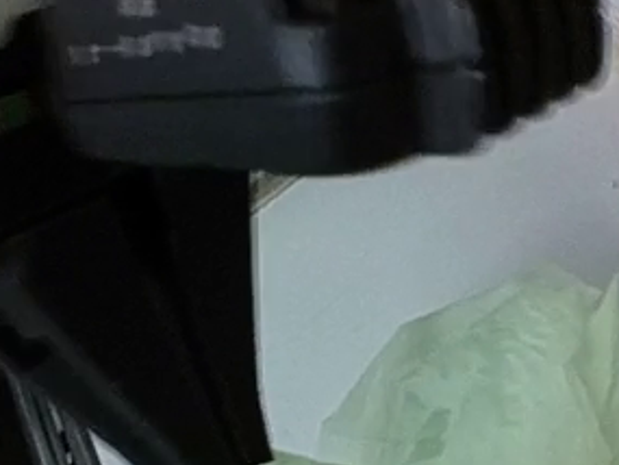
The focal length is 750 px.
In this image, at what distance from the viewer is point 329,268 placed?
0.430m

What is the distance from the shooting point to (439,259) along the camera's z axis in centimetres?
39.8

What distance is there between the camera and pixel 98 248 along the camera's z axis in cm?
11.3

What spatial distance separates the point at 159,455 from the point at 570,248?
293mm

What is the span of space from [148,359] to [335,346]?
0.286 metres

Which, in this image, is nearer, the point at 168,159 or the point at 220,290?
the point at 168,159

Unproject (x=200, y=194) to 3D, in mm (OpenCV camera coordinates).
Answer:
(-18, -6, 124)

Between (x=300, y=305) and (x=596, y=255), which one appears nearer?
(x=596, y=255)

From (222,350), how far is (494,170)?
0.316 m

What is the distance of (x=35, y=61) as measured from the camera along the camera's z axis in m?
0.111

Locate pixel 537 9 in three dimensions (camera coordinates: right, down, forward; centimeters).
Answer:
(1.7, -1.7, 5.4)

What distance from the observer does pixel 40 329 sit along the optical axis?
10.9 centimetres

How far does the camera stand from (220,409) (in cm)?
12.8

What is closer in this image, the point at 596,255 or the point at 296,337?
the point at 596,255

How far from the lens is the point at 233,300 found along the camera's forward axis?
5.09 inches

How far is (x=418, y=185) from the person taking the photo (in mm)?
434

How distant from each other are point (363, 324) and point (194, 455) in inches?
10.96

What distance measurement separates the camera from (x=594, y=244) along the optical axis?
1.194ft

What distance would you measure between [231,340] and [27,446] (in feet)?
1.229

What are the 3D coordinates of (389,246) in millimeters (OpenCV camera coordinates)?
(45, 8, 418)

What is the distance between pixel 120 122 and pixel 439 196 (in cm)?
36.6

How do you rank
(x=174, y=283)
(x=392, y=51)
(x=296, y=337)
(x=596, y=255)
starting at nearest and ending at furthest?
(x=392, y=51)
(x=174, y=283)
(x=596, y=255)
(x=296, y=337)

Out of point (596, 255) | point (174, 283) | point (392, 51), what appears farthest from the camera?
point (596, 255)
